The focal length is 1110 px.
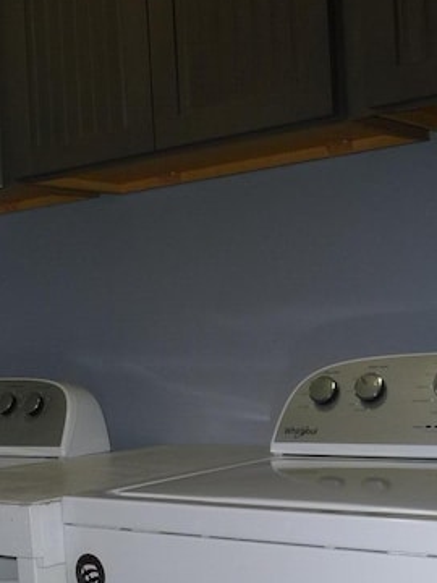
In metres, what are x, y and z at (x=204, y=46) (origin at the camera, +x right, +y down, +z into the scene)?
(-0.02, -0.41, 1.92)

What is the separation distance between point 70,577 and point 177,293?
3.02 ft

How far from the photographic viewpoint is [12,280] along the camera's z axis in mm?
2684

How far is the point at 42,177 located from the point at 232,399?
0.58 metres

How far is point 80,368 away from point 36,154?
563 millimetres

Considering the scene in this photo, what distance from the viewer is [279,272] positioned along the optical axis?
86.7 inches

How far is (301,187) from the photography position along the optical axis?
2177mm

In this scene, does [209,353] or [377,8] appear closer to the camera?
[377,8]

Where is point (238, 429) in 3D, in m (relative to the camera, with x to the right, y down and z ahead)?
(0.04, 0.28, 2.25)

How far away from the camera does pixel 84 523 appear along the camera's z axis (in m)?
1.52

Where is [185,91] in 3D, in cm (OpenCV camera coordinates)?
(-6, -34, 195)

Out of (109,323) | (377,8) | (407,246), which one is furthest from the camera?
(109,323)

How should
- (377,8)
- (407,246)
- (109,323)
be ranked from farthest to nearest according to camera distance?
(109,323) → (407,246) → (377,8)

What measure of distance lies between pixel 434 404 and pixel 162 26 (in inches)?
31.5

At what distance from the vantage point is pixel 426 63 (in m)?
1.68

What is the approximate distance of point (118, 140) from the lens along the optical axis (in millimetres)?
2048

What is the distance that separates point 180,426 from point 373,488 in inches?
37.3

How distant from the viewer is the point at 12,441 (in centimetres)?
228

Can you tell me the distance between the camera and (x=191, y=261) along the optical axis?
7.68 ft

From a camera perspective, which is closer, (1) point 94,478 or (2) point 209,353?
(1) point 94,478

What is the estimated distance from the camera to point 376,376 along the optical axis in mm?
1872

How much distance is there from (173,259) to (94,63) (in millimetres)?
473

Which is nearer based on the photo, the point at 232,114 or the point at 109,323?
the point at 232,114
